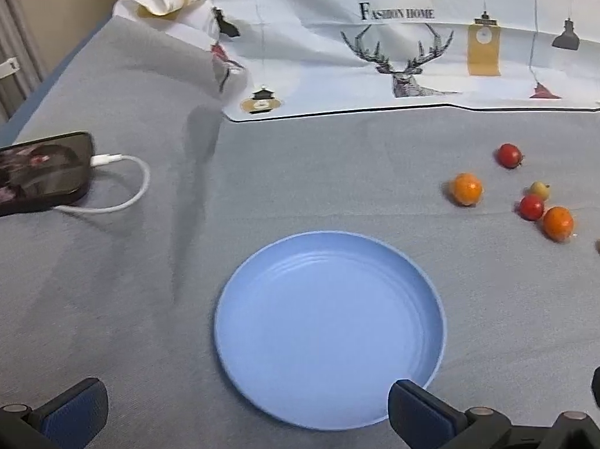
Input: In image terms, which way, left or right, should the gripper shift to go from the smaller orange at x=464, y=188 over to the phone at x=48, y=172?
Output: left
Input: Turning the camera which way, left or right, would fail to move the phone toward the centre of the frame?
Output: right
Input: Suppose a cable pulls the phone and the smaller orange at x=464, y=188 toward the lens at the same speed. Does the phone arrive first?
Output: yes
